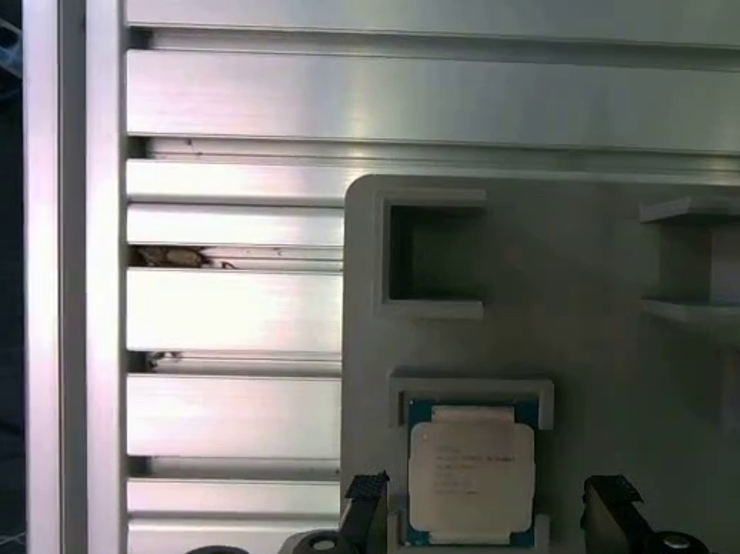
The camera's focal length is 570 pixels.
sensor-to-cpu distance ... 194mm
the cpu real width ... 44mm
